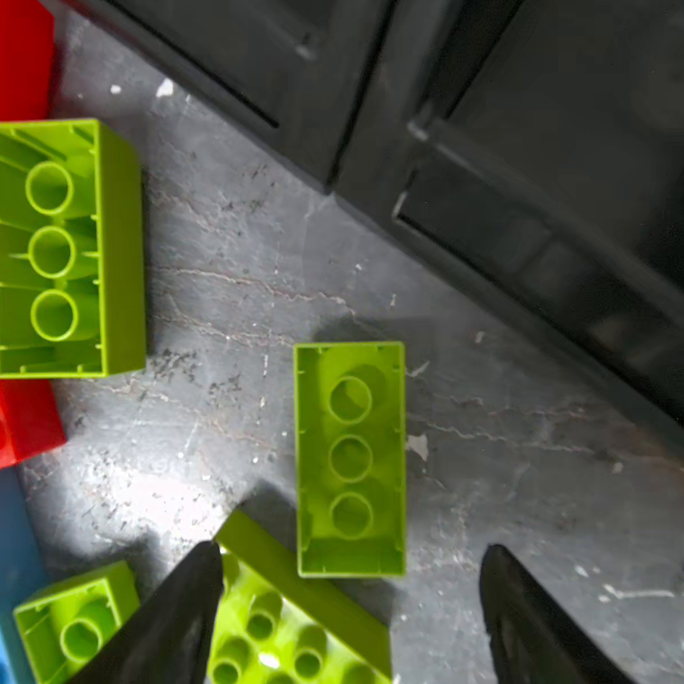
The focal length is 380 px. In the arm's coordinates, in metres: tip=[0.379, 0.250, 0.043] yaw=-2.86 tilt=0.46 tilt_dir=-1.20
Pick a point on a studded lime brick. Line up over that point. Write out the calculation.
Studded lime brick: pixel (296, 627)
Spot straight below the gripper: (352, 522)
Offset right in the image ≈ -0.016 m
Offset up in the image ≈ -0.027 m
Image right, in the arm's axes = (cos(yaw), sin(yaw)) = (cos(-2.86), sin(-2.86)) = (-0.961, -0.278)
Image up, in the arm's axes = (-sin(yaw), cos(yaw)) = (0.278, -0.961)
Move = offset right × image right + offset up × image up = -0.016 × (-0.961, -0.278) + (-0.027) × (0.278, -0.961) = (0.008, 0.030) m
Target = tip + move = (0.379, 0.250) + (0.008, 0.030) = (0.387, 0.280) m
Distance to move = √(0.008² + 0.030²) = 0.031 m
Already lined up (within 0.02 m)? 0.031 ≥ 0.02, so no
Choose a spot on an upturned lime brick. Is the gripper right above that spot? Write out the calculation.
Upturned lime brick: pixel (350, 456)
Spot straight below the gripper: (352, 522)
Offset right in the image ≈ 0.000 m
Offset up in the image ≈ 0.019 m
Image right, in the arm's axes = (cos(yaw), sin(yaw)) = (cos(-2.86), sin(-2.86)) = (-0.961, -0.278)
Image up, in the arm's axes = (-sin(yaw), cos(yaw)) = (0.278, -0.961)
Move = offset right × image right + offset up × image up = 0.000 × (-0.961, -0.278) + 0.019 × (0.278, -0.961) = (0.005, -0.018) m
Target = tip + move = (0.379, 0.250) + (0.005, -0.018) = (0.384, 0.232) m
Distance to move = √(0.005² + (-0.018)²) = 0.019 m
Lined up (within 0.02 m)? 0.019 < 0.02, so yes
